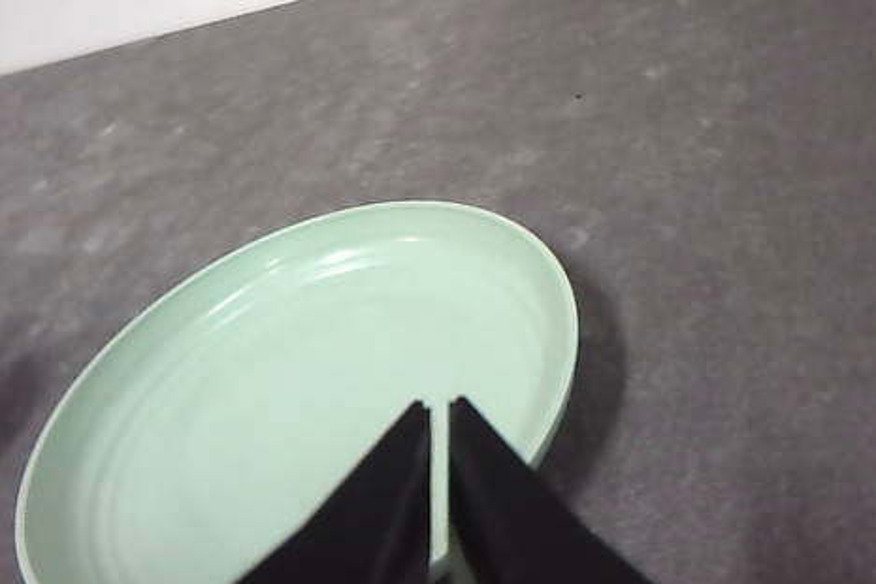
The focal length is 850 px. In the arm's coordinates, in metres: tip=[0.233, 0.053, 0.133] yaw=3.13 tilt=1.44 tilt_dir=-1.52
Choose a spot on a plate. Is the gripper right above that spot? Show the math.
Plate: pixel (289, 415)
Where the gripper would land: below the picture
Error right in the picture ~ -0.099 m
Error up in the picture ~ 0.145 m
Picture right, in the arm's axes = (cos(yaw), sin(yaw)) = (cos(3.13), sin(3.13)) = (-1.000, 0.012)
Picture up, in the arm's axes = (-sin(yaw), cos(yaw)) = (-0.012, -1.000)
Move = error right * picture right + error up * picture up = -0.099 * (-1.000, 0.012) + 0.145 * (-0.012, -1.000) = (0.097, -0.146) m
Goal = tip + move = (0.233, 0.053) + (0.097, -0.146) = (0.330, -0.093) m
Length of the move = sqrt(0.097**2 + (-0.146)**2) = 0.175 m
Lined up (within 0.02 m)? 0.175 >= 0.02, so no
